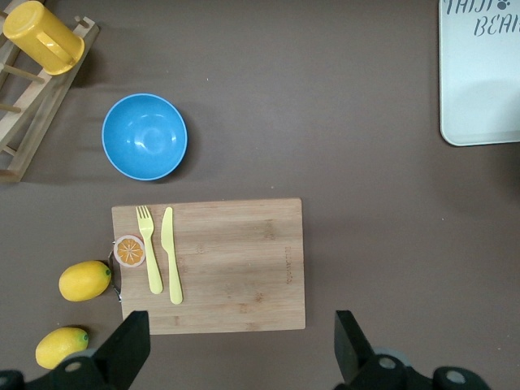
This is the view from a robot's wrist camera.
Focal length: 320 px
What depth does the camera see the wooden cutting board @ column 239, row 248 at, in inches? -> Its depth is about 21.7 inches.
How far laterally do the gripper fingers have to travel to be aligned with the wooden cutting board @ column 239, row 248, in inches? -> 1.2 inches left or so.
Ignoring left-right and up-down, how far ahead of the fingers along the approach axis is the orange @ column 128, row 248, in inches? -> Approx. 14.9 inches.
